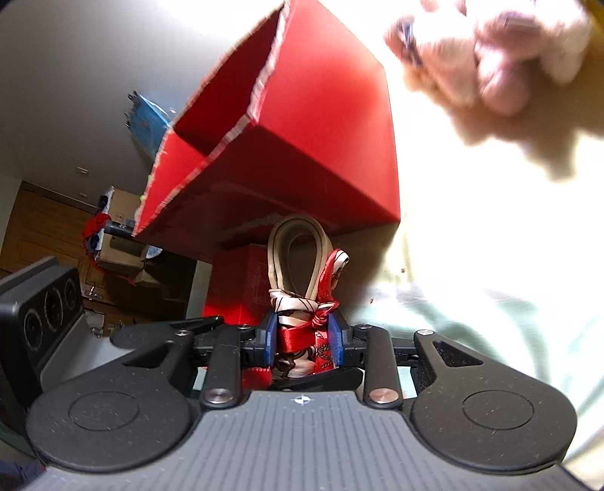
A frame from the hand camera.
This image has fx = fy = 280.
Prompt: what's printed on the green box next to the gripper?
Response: The box by the gripper is red, not green, and no print is visible on it.

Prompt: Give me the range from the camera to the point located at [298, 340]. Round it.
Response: 0.12 metres.

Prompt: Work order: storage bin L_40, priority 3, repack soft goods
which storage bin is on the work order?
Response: The work order lists storage bin L_40.

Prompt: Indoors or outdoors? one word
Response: Indoors

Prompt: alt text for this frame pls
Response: A gripper holds a looped strap tied with red ribbon beside an open box.

